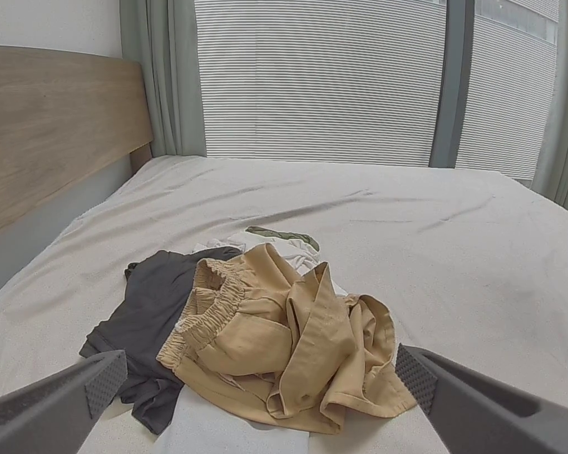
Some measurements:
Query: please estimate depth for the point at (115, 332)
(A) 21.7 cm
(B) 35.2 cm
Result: (B) 35.2 cm
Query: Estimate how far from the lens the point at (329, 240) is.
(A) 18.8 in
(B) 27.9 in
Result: (B) 27.9 in
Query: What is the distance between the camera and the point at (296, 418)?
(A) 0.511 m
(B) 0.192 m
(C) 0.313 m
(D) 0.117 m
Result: (C) 0.313 m
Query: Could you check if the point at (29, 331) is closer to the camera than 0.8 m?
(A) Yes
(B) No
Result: (A) Yes
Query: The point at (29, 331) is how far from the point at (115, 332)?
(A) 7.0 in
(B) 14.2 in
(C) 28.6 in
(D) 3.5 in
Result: (A) 7.0 in
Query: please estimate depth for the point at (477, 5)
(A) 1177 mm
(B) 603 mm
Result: (A) 1177 mm
